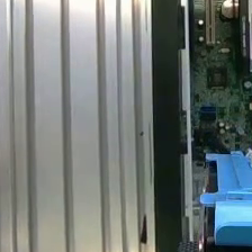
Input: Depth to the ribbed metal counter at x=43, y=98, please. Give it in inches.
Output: The camera is 20.3 in from the ribbed metal counter at x=43, y=98.
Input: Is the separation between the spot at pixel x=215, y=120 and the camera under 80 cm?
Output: yes
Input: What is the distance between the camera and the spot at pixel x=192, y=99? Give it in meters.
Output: Roughly 0.467 m.
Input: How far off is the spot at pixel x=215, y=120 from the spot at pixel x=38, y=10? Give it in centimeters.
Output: approx 23.1 cm
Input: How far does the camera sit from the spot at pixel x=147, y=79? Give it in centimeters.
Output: Looks like 49.6 cm.
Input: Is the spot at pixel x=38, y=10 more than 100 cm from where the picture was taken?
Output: no
